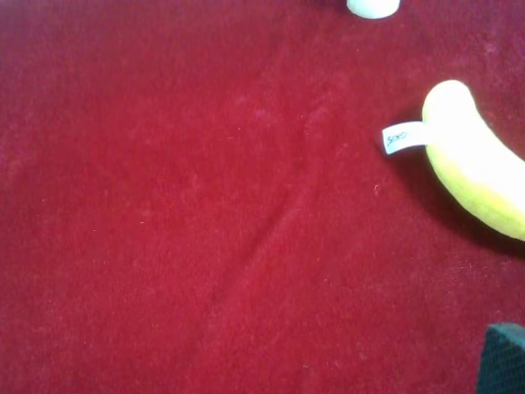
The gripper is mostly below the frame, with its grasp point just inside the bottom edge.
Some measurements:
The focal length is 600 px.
<question>fingertips—the yellow plush banana distance? In cm, please.</question>
<answer>36.4</answer>
